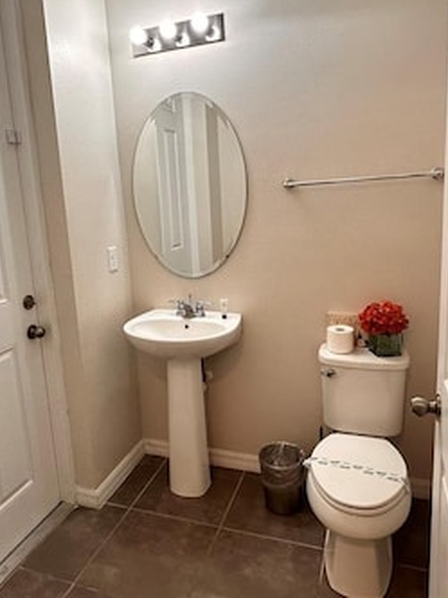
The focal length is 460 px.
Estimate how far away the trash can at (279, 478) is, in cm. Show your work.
Opposite edges: (282, 441), (282, 516)
Real size ≈ 31.4 cm
Apparent size = 516 − 441 = 75 px
Depth = focal length × real size ÷ apparent size = 460 × 31.4 ÷ 75 = 192.6 cm
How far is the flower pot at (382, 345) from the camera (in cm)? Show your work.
Opposite edges: (365, 343), (403, 342)
Real size ≈ 15.1 cm
Apparent size = √((403 − 365)² + (343 − 342)²) = 38 px
Depth = focal length × real size ÷ apparent size = 460 × 15.1 ÷ 38 = 182.8 cm
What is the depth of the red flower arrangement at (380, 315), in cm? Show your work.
Opposite edges: (358, 319), (408, 319)
Real size ≈ 19.9 cm
Apparent size = 408 − 358 = 50 px
Depth = focal length × real size ÷ apparent size = 460 × 19.9 ÷ 50 = 183.1 cm
